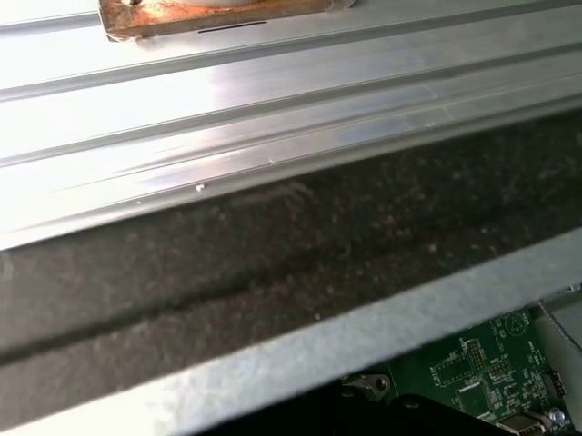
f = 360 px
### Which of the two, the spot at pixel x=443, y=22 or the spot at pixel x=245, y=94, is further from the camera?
The spot at pixel x=443, y=22 is the farther one.

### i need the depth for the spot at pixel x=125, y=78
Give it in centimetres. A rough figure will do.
Close to 20 centimeters.

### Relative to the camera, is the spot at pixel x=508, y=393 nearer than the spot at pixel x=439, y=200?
Nope

